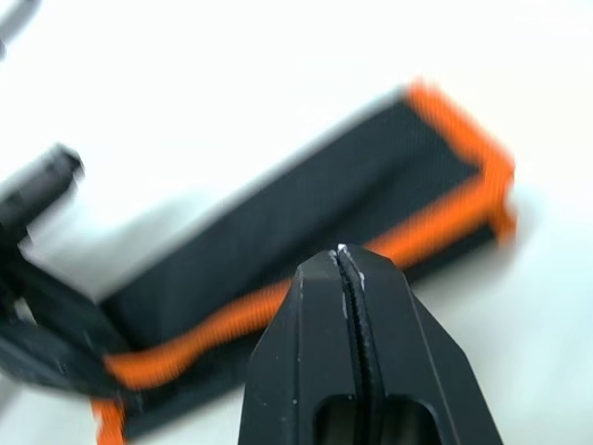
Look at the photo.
[request] depth of the spot at pixel (x=255, y=155)
[cm] Tell me briefly.
[reply] 24.4 cm.
[request] Depth reading at the spot at pixel (x=527, y=223), in cm? Tell me briefly.
[reply] That's 16.7 cm.
[request] Which is further into the scene, the spot at pixel (x=227, y=302) or the spot at pixel (x=43, y=178)? Tell me briefly.
[reply] The spot at pixel (x=43, y=178) is the more distant one.
[request] What's the range from the camera to the spot at pixel (x=409, y=230), in cm? Tell me briefly.
[reply] 16.3 cm.
[request] How much distance separates the camera from the spot at pixel (x=294, y=245), in cm? Tell me briefly.
[reply] Somewhere near 17.8 cm.
[request] Guess how far the spot at pixel (x=34, y=328) is from the lens. [cm] Tell me briefly.
[reply] The camera is 15.7 cm from the spot at pixel (x=34, y=328).
